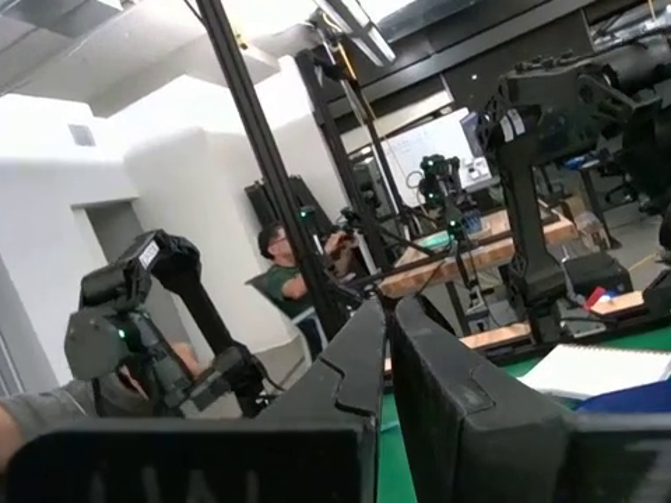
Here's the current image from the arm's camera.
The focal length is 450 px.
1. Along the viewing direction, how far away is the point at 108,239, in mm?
4801 mm
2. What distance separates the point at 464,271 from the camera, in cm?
173.1 cm
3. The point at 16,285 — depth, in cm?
356.0 cm
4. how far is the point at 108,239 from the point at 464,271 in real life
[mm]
4209 mm
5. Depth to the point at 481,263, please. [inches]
67.7 in
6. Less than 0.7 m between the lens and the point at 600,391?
Yes
